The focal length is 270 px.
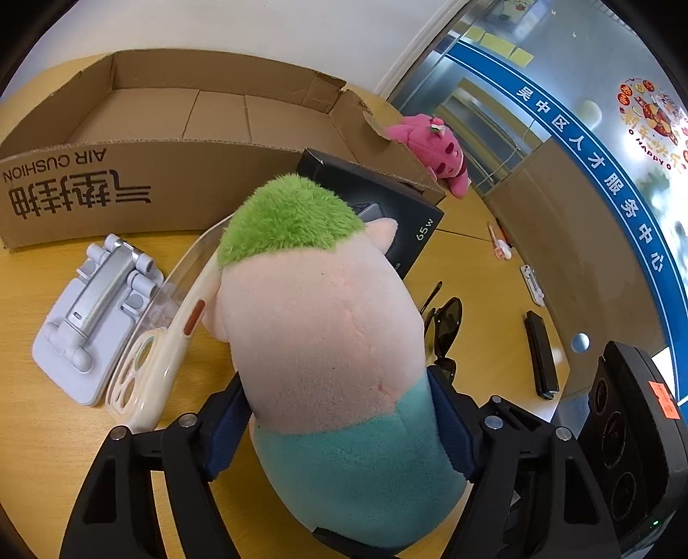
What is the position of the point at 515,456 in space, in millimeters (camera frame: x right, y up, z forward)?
(50, -46, 53)

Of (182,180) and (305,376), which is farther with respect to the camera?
(182,180)

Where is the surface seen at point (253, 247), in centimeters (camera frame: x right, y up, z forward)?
(-3.5, 2.0, 10.2)

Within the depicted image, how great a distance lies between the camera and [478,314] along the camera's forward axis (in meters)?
0.347

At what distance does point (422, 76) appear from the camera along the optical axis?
77.9 cm

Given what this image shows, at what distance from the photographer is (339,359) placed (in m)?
0.089

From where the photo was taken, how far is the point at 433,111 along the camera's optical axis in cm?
81.6

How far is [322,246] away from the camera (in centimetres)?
10.1

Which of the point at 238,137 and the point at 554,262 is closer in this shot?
the point at 238,137

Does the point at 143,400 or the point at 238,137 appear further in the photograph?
the point at 238,137

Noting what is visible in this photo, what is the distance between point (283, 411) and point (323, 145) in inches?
14.71

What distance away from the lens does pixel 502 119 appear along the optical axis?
60.1 centimetres

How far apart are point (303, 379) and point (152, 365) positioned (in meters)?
0.069

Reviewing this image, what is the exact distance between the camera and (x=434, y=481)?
0.080m

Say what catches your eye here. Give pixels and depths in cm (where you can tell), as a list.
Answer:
- clear phone case (171,344)
- black charger box (387,202): 16.3 cm
- white phone stand (94,310)
- plush pig (326,323): 9.1 cm
- open cardboard box (128,181): 11.2 cm
- pink plush (434,146): 45.6 cm

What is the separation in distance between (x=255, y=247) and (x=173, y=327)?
55 millimetres

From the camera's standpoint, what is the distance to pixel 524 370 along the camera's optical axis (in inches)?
13.88

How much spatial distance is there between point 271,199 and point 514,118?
3.005 feet
